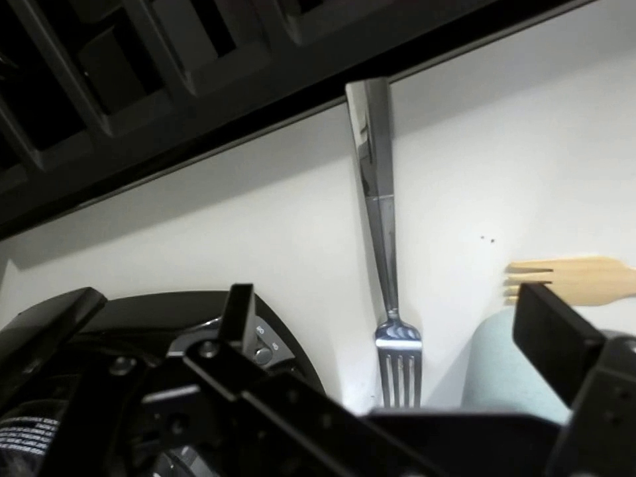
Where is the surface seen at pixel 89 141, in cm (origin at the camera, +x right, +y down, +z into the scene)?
(-11.3, -4.8, 23.5)

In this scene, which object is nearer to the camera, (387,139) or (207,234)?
(387,139)

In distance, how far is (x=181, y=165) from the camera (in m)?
0.270

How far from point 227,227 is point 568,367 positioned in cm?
19.3

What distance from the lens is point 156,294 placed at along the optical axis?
31.7 centimetres

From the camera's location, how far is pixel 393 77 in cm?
21.9

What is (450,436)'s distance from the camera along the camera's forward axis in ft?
0.298

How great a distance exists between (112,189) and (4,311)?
0.562 feet

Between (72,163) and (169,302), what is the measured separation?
0.103m

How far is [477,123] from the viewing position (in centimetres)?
21.9

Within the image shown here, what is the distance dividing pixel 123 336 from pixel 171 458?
78mm

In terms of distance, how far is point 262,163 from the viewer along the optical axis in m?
0.255

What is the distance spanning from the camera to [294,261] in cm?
27.7

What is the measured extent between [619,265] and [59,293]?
34.5 cm

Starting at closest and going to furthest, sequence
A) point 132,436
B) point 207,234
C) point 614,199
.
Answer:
point 132,436 < point 614,199 < point 207,234

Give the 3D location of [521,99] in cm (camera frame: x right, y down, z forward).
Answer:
(8.5, -5.9, 21.0)

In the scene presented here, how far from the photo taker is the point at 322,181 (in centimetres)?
25.1

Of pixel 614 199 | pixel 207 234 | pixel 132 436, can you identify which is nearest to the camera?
pixel 132 436

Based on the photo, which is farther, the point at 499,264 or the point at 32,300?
the point at 32,300

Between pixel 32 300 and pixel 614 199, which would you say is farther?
pixel 32 300

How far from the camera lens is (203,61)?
8.24 inches

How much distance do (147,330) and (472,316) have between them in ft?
0.602

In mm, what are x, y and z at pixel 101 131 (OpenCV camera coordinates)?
(-104, -51, 228)
